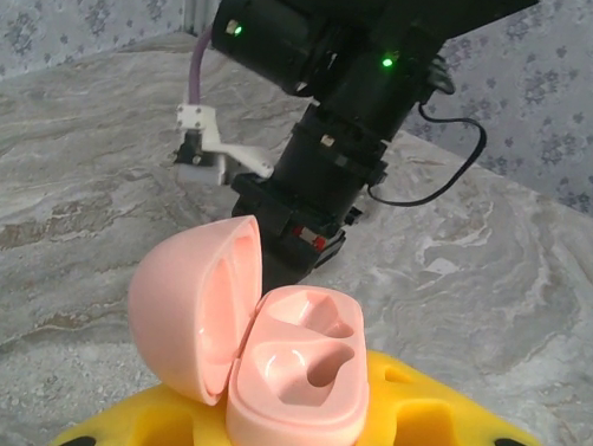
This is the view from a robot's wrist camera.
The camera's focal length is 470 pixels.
- The spot at x=386, y=110 or the spot at x=145, y=325: which one is nearer the camera?
- The spot at x=145, y=325.
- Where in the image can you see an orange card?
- No orange card in view, so I can't say.
- Depth estimate for the spot at x=145, y=244, please. A rough figure will do.
- 37 cm.
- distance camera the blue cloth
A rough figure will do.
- I don't see the blue cloth anywhere in the frame.
- the depth at the pink charging case at x=291, y=374? A rough figure will do.
- 7 cm.
- Give the pixel coordinates of the case lid.
- x=190, y=309
